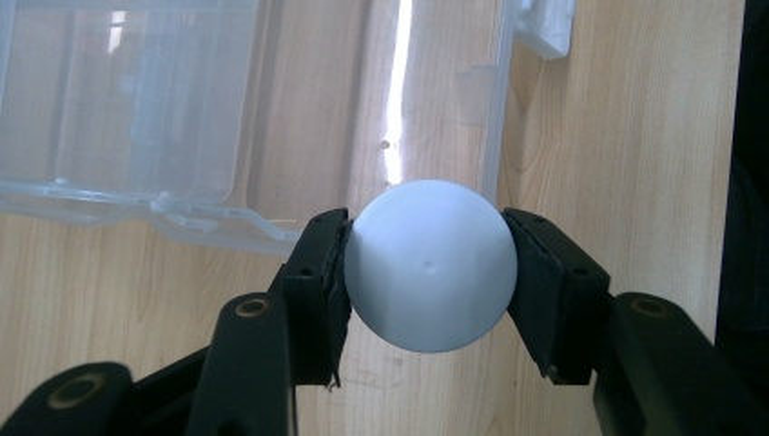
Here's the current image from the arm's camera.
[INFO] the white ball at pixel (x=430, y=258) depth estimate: 8.8 centimeters.
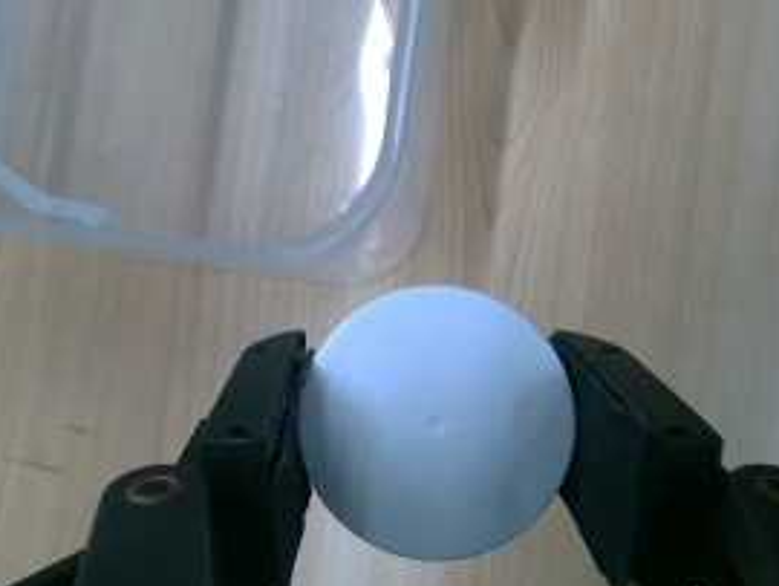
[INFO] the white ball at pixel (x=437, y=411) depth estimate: 8.8 centimeters.
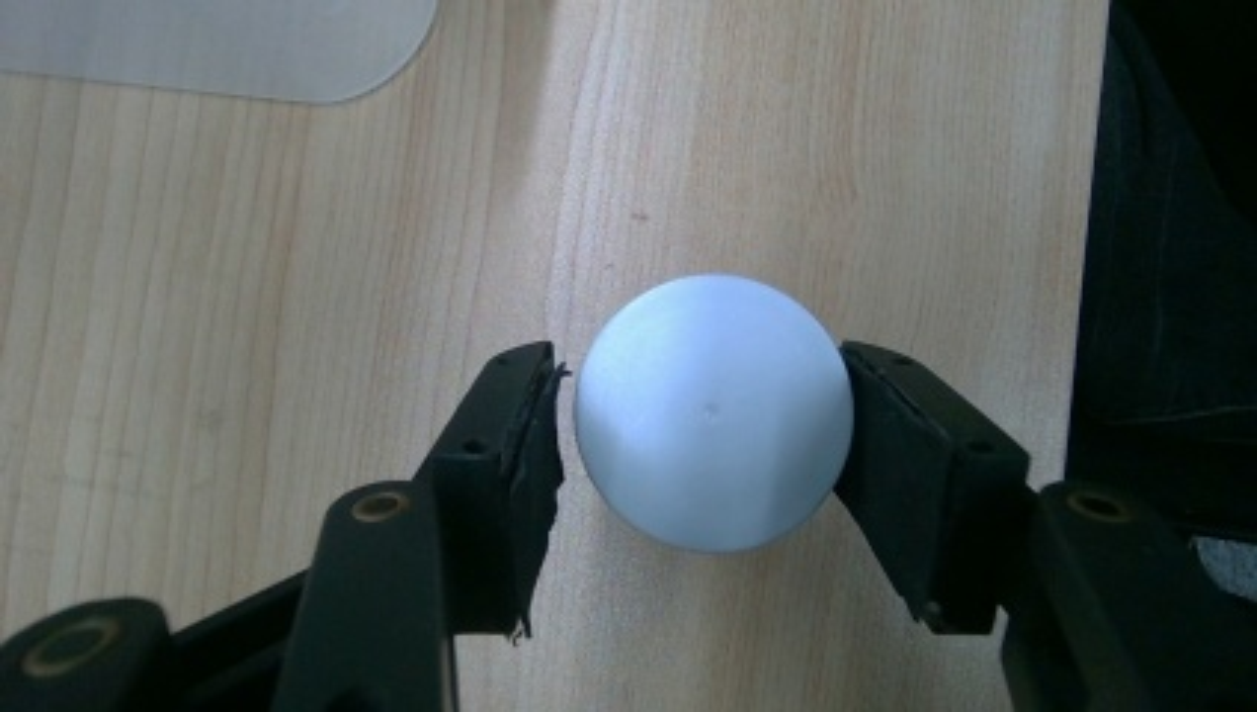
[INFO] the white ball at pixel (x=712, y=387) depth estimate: 8.8 centimeters.
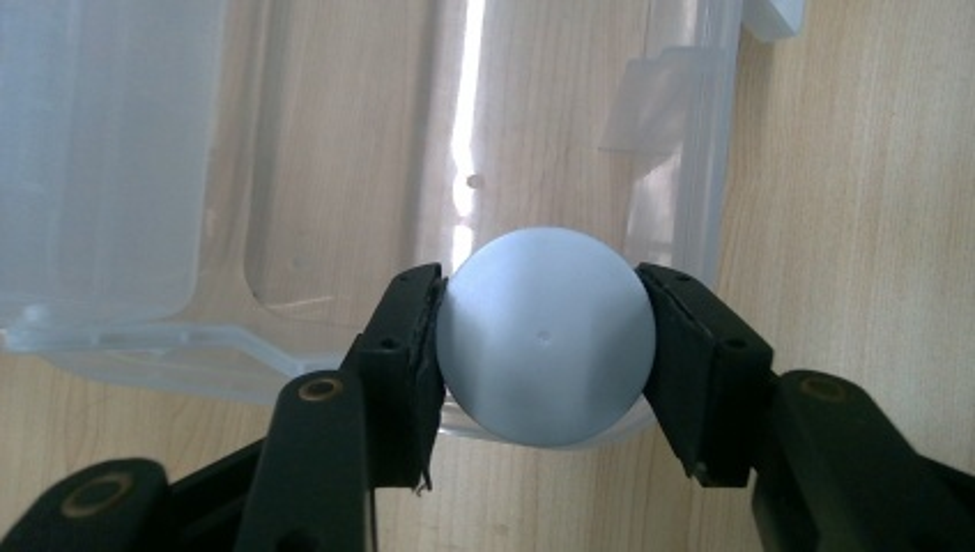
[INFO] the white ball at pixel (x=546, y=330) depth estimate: 8.8 centimeters.
